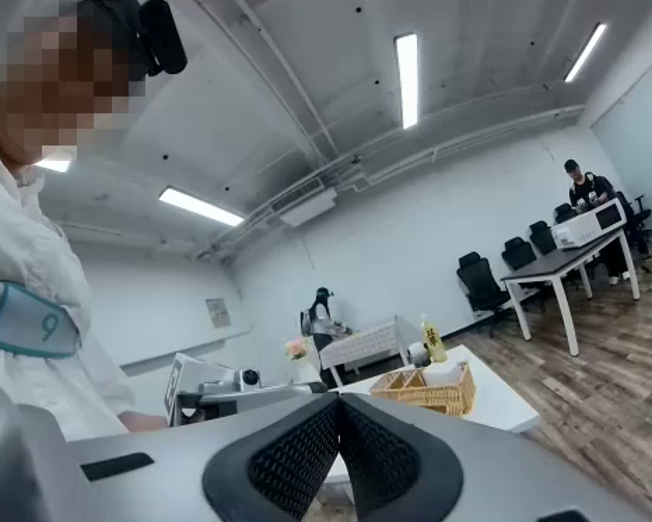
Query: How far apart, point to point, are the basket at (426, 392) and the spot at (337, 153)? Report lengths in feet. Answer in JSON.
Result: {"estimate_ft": 11.0}
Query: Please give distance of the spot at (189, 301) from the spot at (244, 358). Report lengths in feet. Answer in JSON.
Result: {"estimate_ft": 4.5}
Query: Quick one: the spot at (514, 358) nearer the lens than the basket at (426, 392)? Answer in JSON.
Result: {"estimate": false}
